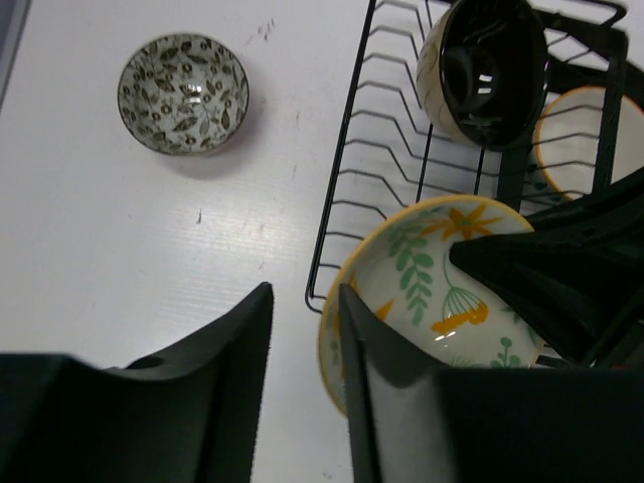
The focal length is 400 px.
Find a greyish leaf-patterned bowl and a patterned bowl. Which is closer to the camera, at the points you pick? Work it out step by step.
Greyish leaf-patterned bowl: at (184, 85), depth ≈ 39.6 cm
Patterned bowl: at (400, 272), depth ≈ 22.2 cm
Depths: 22.2 < 39.6
Answer: patterned bowl
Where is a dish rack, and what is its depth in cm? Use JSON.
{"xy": [394, 161], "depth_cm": 41.7}
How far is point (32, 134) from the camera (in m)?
0.40
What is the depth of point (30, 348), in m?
0.38
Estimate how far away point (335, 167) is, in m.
0.28
